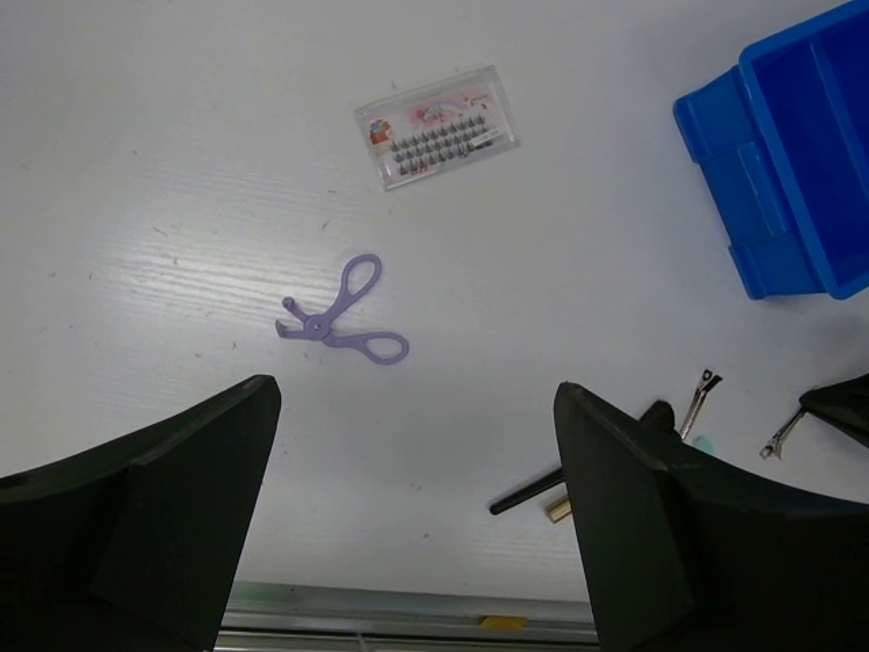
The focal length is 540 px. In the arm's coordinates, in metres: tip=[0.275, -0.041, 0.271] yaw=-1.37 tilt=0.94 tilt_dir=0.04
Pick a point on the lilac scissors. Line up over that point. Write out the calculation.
Lilac scissors: pixel (315, 325)
Spot straight below the gripper: (353, 365)
Gap right in the image ≈ -0.029 m
Gap up in the image ≈ 0.029 m
Image right, in the arm's axes = (cos(yaw), sin(yaw)) = (cos(-1.37), sin(-1.37)) = (0.199, -0.980)
Image up, in the arm's axes = (-sin(yaw), cos(yaw)) = (0.980, 0.199)
Move = gap right × image right + gap up × image up = -0.029 × (0.199, -0.980) + 0.029 × (0.980, 0.199) = (0.023, 0.034) m
Goal = tip + move = (0.275, -0.041) + (0.023, 0.034) = (0.298, -0.007) m
Distance to move = √(0.023² + 0.034²) = 0.041 m
Lined up to begin with (within 0.02 m)? 0.041 ≥ 0.02, so no
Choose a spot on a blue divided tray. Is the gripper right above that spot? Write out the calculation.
Blue divided tray: pixel (752, 141)
Spot straight below the gripper: (353, 365)
Gap right in the image ≈ 0.287 m
Gap up in the image ≈ 0.169 m
Image right, in the arm's axes = (cos(yaw), sin(yaw)) = (cos(-1.37), sin(-1.37)) = (0.199, -0.980)
Image up, in the arm's axes = (-sin(yaw), cos(yaw)) = (0.980, 0.199)
Move = gap right × image right + gap up × image up = 0.287 × (0.199, -0.980) + 0.169 × (0.980, 0.199) = (0.223, -0.248) m
Goal = tip + move = (0.275, -0.041) + (0.223, -0.248) = (0.498, -0.289) m
Distance to move = √(0.223² + (-0.248)²) = 0.334 m
Lined up (within 0.02 m)? 0.334 ≥ 0.02, so no
